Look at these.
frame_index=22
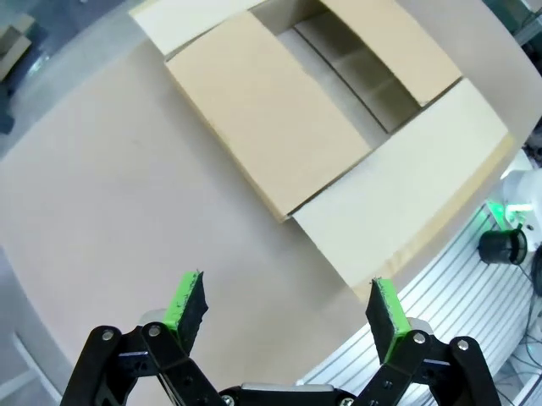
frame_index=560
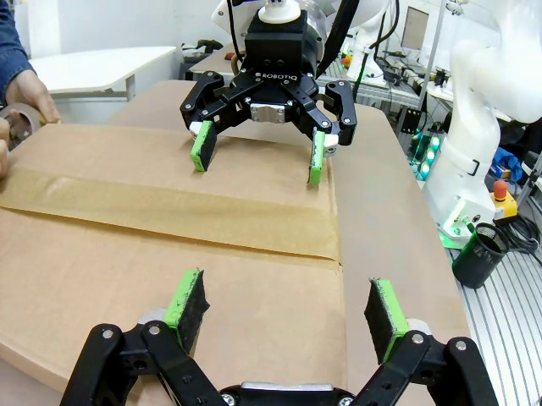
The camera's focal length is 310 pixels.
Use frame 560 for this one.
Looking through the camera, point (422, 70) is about 69.4 inches away.
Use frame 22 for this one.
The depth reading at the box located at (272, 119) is 13.2 inches.
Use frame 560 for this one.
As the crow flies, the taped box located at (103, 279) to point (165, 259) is 1.5 inches.
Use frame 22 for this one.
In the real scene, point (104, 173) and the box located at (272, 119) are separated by 10.8 inches, point to point.
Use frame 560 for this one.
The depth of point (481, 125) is 18.3 inches.
